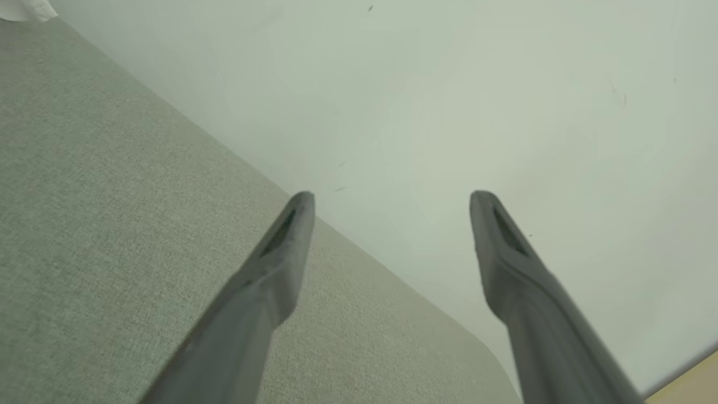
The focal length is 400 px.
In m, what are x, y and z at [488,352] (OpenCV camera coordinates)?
(0.238, 0.278, 0.739)

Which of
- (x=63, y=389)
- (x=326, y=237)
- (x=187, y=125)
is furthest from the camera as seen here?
(x=326, y=237)

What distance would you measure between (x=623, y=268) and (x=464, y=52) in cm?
67.3

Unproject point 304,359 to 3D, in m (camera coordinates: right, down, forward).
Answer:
(-0.040, 0.115, 0.303)

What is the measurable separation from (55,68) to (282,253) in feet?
1.07

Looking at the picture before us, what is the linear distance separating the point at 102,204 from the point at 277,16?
0.39 m

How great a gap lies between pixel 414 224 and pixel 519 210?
0.22 m

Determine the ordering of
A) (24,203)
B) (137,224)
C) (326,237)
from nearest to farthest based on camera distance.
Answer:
1. (24,203)
2. (137,224)
3. (326,237)

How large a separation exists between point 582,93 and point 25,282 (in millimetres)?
773

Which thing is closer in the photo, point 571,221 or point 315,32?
point 315,32

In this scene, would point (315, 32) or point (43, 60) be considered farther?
point (315, 32)

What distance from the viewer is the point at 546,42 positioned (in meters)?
0.61

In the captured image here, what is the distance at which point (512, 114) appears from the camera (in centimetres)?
67.3

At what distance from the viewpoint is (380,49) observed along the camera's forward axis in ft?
1.91

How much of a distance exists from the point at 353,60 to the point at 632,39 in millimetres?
496

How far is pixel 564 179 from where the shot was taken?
0.76 m

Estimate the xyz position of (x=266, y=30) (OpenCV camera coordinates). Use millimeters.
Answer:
(-132, -241, 542)

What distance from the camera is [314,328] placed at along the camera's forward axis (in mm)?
336

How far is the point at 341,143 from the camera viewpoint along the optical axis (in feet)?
2.12

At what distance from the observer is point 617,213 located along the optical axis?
2.692 feet

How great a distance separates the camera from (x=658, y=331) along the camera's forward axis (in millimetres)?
1054

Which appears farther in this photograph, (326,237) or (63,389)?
(326,237)

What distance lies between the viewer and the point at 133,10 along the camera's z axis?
50.2 centimetres
